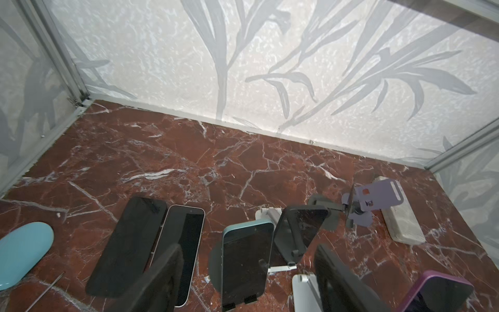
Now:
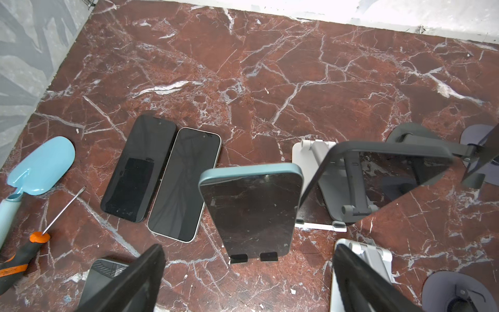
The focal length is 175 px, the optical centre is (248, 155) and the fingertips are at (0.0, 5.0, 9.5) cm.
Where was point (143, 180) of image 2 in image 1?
[135, 255]
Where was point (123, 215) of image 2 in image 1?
[112, 293]
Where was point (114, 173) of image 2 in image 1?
[104, 252]
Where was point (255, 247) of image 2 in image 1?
[242, 293]
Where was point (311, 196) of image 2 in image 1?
[271, 250]
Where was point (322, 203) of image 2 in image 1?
[278, 253]
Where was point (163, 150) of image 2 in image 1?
[156, 226]
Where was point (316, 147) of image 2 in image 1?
[270, 212]
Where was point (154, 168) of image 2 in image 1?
[146, 243]
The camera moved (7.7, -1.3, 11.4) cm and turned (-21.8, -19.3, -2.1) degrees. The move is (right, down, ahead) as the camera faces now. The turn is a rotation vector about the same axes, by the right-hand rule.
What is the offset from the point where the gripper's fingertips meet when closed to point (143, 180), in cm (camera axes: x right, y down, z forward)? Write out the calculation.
Match in image 1: (135, 255)
Lens distortion: small
Corrected for the turn = (135, 255) rotated by (21.8, 19.3, 2.1) degrees = (212, 170)
Shift in x = 212 - 143 = 69 px
Pixels from centre = 212 - 248 = -36 px
Depth = (focal length * move right - pixels from centre * move ahead) / shift = (175 * 7.7 - (-36) * 11.4) / 69 = (1347.5 - (-410.4)) / 69 = 1757.9 / 69 = 25.5 cm
Right of the camera = (x - centre x) * depth / focal length = (143 - 248) * 25.5 / 175 = -15.3 cm
Down from the camera = (y - centre y) * depth / focal length = (180 - 155) * 25.5 / 175 = 3.6 cm
From the fingertips = (right, down, depth) - fingertips = (-15.3, 3.6, 25.5) - (0.0, 5.0, 9.5) = (-15.3, -1.4, 16.0) cm
Is that point where the fingertips would close? no
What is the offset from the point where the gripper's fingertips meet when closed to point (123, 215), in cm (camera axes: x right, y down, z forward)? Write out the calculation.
Match in image 1: (112, 293)
Lens distortion: small
Corrected for the turn = (112, 293) rotated by (21.8, 19.3, 2.1) degrees = (201, 192)
Shift in x = 201 - 123 = 78 px
Pixels from centre = 201 - 248 = -47 px
Depth = (focal length * move right - pixels from centre * move ahead) / shift = (175 * 7.7 - (-47) * 11.4) / 78 = (1347.5 - (-535.8)) / 78 = 1883.3 / 78 = 24.1 cm
Right of the camera ~ -17.2 cm
Down from the camera ~ 7.8 cm
From the fingertips = (right, down, depth) - fingertips = (-17.2, 7.8, 24.1) - (0.0, 5.0, 9.5) = (-17.2, 2.8, 14.6) cm
Is that point where the fingertips would close? no
